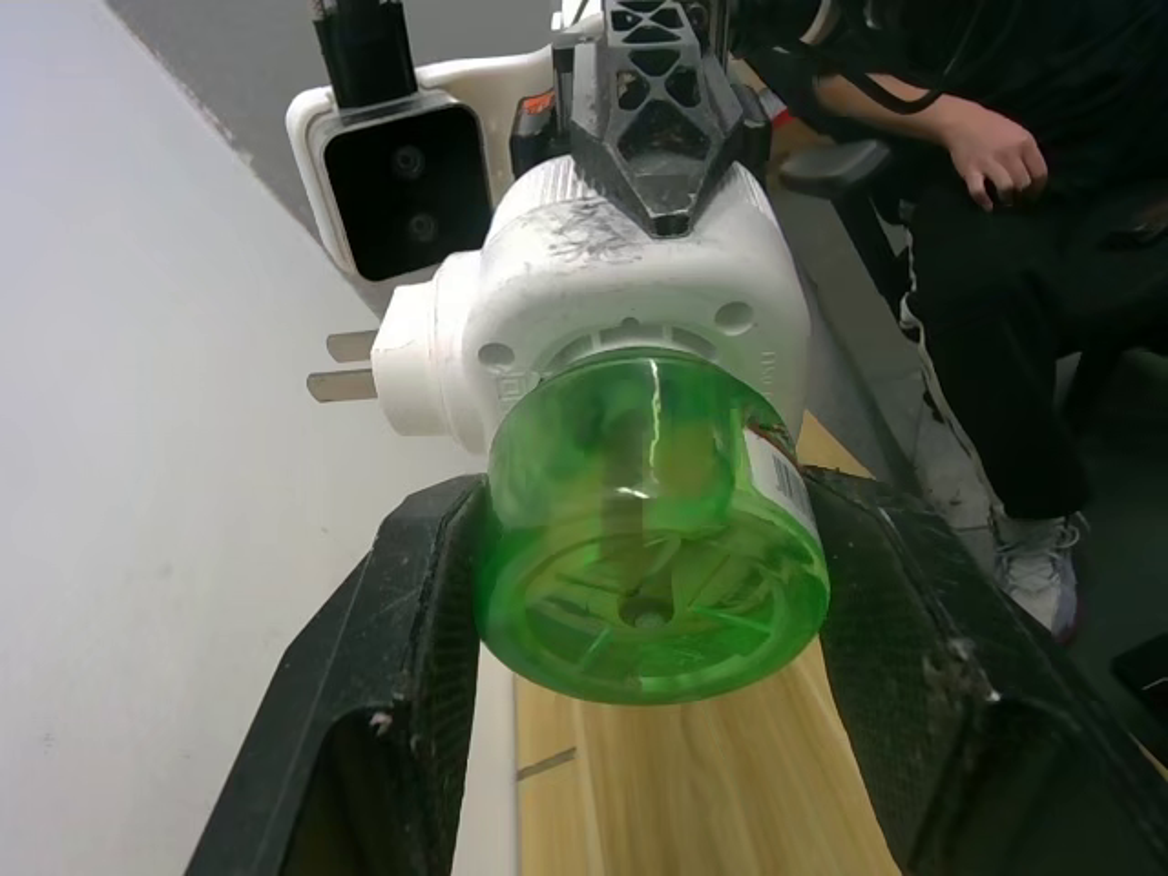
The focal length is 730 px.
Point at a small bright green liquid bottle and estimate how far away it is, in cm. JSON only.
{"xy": [654, 570], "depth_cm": 7.9}
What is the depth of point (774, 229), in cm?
10.5
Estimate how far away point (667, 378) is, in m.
0.09
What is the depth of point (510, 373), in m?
0.10
